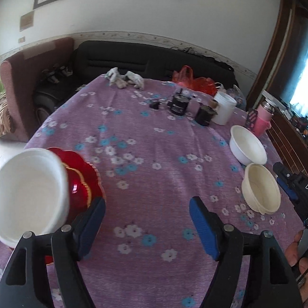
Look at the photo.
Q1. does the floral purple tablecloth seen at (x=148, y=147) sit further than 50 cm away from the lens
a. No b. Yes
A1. a.

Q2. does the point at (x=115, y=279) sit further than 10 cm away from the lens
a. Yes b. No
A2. a.

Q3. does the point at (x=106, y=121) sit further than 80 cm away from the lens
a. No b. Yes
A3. a.

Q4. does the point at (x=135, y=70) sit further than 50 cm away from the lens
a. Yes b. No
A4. a.

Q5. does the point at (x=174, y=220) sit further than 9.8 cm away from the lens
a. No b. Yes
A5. b.

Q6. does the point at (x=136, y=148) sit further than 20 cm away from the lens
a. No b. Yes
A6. b.

